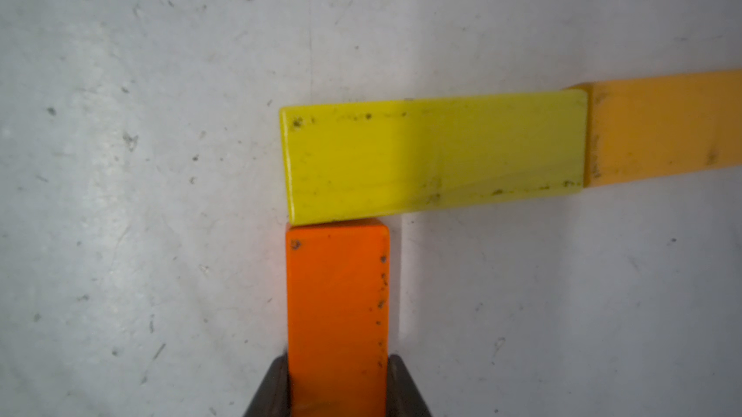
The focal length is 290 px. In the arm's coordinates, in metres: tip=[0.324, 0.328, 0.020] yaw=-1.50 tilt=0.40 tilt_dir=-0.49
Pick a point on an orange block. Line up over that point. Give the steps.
Orange block: pixel (338, 306)
Going straight down, the gripper lands at: (339, 372)
Offset right in the image ≈ -0.003 m
Offset up in the image ≈ 0.026 m
Image right, in the arm's axes = (cos(yaw), sin(yaw)) = (cos(-1.50), sin(-1.50)) = (0.071, -0.997)
Image up, in the arm's axes = (-sin(yaw), cos(yaw)) = (0.997, 0.071)
Move = offset right × image right + offset up × image up = -0.003 × (0.071, -0.997) + 0.026 × (0.997, 0.071) = (0.026, 0.005) m
Target = tip + move = (0.324, 0.328) + (0.026, 0.005) = (0.350, 0.333) m
Distance to move = √(0.026² + 0.005²) = 0.026 m
Lined up before the move (within 0.02 m)? 0.026 ≥ 0.02, so no
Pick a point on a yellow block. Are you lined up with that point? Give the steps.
Yellow block: pixel (433, 160)
Going straight down, the gripper lands at: (339, 372)
Offset right in the image ≈ 0.023 m
Offset up in the image ≈ 0.064 m
Image right, in the arm's axes = (cos(yaw), sin(yaw)) = (cos(-1.50), sin(-1.50)) = (0.071, -0.997)
Image up, in the arm's axes = (-sin(yaw), cos(yaw)) = (0.997, 0.071)
Move = offset right × image right + offset up × image up = 0.023 × (0.071, -0.997) + 0.064 × (0.997, 0.071) = (0.065, -0.018) m
Target = tip + move = (0.324, 0.328) + (0.065, -0.018) = (0.389, 0.310) m
Distance to move = √(0.065² + (-0.018)²) = 0.067 m
Lined up (within 0.02 m)? 0.067 ≥ 0.02, so no
